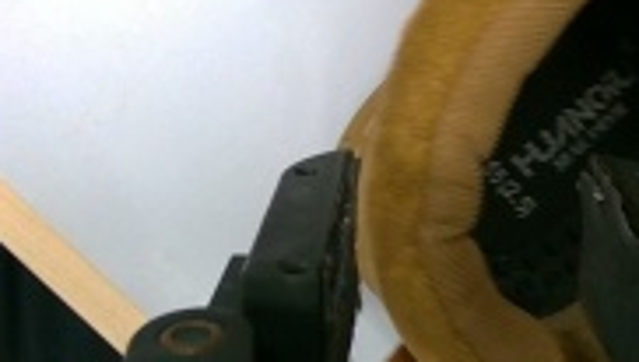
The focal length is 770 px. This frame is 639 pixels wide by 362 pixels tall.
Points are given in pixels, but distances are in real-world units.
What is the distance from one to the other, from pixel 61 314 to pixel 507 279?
0.204 metres

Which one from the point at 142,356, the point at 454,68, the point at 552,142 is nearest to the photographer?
the point at 142,356

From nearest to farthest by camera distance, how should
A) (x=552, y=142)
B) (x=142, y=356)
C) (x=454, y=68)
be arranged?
(x=142, y=356)
(x=454, y=68)
(x=552, y=142)

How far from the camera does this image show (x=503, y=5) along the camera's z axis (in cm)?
10.7

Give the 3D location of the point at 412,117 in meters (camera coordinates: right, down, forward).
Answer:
(0.014, -0.009, 0.112)

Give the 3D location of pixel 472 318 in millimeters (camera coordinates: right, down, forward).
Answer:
(24, 21, 118)

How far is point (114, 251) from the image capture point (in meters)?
0.269

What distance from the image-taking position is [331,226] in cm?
8.4

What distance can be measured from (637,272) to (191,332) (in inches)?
1.90

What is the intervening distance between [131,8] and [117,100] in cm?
3.0

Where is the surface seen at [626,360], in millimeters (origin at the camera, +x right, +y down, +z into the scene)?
(35, 21, 85)

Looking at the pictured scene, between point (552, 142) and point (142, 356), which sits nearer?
point (142, 356)

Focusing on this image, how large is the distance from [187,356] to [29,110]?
0.712 feet

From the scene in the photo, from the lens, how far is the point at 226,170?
26.1 centimetres

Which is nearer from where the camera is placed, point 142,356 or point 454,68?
point 142,356

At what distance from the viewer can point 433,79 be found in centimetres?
11.1

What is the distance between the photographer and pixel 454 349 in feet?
0.386

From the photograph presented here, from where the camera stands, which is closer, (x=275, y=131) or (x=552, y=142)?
(x=552, y=142)

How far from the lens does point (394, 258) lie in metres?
0.103

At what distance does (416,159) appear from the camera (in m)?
0.113

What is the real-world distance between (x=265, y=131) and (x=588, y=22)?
11.1 cm

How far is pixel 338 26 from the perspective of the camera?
9.78 inches

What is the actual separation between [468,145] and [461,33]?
0.017 metres
